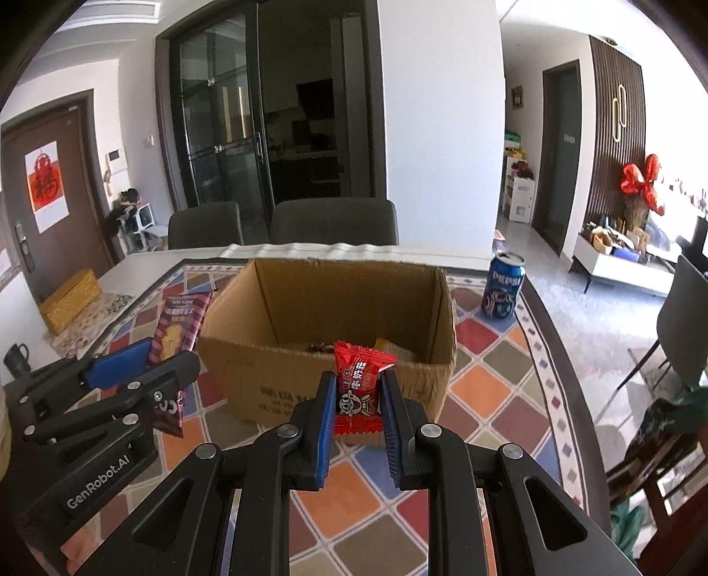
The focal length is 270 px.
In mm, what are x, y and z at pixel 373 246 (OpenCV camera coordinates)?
(40, -152, 696)

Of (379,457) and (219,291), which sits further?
(219,291)

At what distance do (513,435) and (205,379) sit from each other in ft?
1.409

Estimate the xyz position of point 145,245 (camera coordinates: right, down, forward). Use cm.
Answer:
(-165.2, -46.7, 160.8)

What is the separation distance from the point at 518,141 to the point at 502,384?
403.5 centimetres

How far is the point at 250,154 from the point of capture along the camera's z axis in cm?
142.1

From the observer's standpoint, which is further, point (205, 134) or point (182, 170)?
point (182, 170)

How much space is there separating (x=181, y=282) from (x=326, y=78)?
324.0cm

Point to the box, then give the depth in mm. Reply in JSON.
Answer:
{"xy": [295, 375], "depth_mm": 209}

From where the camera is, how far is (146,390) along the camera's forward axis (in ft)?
0.278

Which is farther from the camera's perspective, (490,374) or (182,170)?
(182,170)

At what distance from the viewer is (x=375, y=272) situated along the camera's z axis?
0.304 metres

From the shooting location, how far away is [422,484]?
6.3 cm

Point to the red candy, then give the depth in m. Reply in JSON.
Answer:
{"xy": [359, 381], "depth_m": 0.113}

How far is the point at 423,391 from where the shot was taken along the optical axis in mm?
190

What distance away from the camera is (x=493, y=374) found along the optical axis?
1.119 ft

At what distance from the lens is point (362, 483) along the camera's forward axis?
9.45 inches

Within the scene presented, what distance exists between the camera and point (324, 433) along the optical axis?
0.076 m

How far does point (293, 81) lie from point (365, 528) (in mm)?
3870
